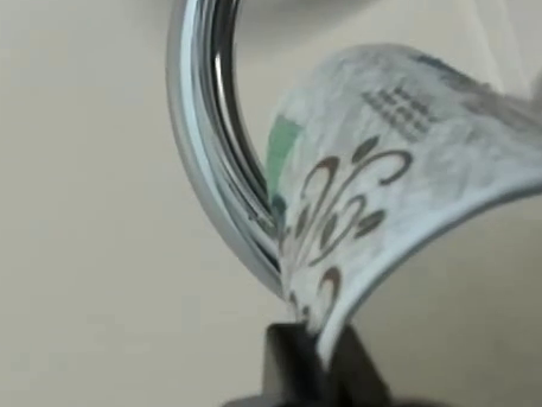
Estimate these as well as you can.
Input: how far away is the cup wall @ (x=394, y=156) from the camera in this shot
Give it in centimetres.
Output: 16.9
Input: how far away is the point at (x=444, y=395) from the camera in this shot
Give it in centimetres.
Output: 21.1
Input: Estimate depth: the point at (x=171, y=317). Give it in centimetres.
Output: 52.6
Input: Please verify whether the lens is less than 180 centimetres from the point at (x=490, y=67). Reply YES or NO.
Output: YES
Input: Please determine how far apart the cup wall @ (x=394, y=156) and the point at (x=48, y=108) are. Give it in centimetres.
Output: 28.9
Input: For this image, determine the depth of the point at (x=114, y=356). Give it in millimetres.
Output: 506
